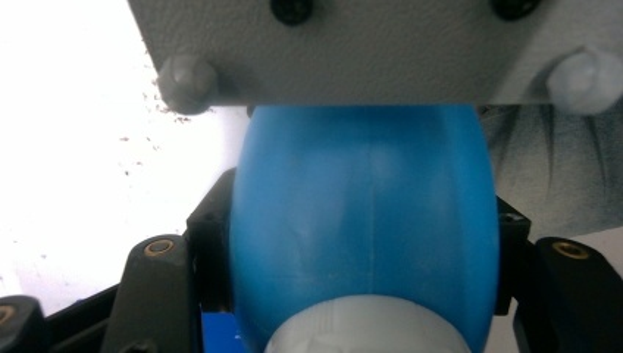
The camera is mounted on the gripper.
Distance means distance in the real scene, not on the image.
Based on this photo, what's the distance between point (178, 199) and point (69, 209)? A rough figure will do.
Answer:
The distance from point (178, 199) to point (69, 209) is 12 cm.
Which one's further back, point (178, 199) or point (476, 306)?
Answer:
Of point (178, 199) and point (476, 306), the more distant from the viewpoint is point (178, 199).
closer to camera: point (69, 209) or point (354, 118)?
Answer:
Between point (69, 209) and point (354, 118), the lens is nearest to point (354, 118).
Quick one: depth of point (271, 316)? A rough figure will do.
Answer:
The camera is separated from point (271, 316) by 6 cm.
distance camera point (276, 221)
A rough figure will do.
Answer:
The depth at point (276, 221) is 7 cm.
